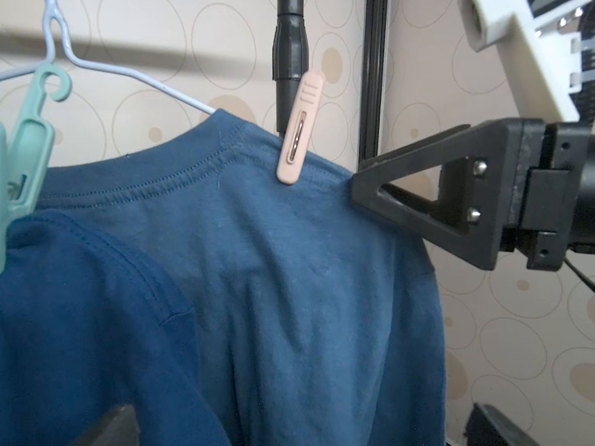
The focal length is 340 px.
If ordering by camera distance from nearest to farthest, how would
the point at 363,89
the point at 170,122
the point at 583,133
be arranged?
the point at 583,133
the point at 170,122
the point at 363,89

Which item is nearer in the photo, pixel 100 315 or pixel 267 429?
pixel 100 315

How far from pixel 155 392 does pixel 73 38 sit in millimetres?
408

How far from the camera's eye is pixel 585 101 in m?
0.168

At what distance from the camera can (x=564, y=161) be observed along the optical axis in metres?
0.144

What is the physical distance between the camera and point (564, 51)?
0.163m

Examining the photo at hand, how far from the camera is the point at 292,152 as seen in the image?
0.191 meters

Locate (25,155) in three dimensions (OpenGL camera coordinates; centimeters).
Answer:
(-10.5, 2.4, -13.2)

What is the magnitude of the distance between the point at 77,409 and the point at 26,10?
1.313 ft

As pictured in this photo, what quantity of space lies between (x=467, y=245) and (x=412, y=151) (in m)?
0.051

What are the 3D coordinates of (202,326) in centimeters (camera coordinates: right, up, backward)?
(-5.6, -5.8, -20.0)

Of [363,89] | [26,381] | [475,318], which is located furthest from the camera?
[363,89]

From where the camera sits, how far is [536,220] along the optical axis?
0.498 ft

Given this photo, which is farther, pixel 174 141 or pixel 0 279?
pixel 174 141

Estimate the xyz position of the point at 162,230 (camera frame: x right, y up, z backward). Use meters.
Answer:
(-0.077, -0.004, -0.192)

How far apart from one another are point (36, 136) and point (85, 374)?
87 millimetres

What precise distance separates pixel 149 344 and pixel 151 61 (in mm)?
412

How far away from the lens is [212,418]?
12.5 cm

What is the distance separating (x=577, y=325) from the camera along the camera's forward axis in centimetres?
50.1

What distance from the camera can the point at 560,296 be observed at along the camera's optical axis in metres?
0.513

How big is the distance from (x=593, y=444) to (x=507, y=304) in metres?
0.223

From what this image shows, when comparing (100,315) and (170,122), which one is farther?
(170,122)

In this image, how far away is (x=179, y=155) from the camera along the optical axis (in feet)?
0.634
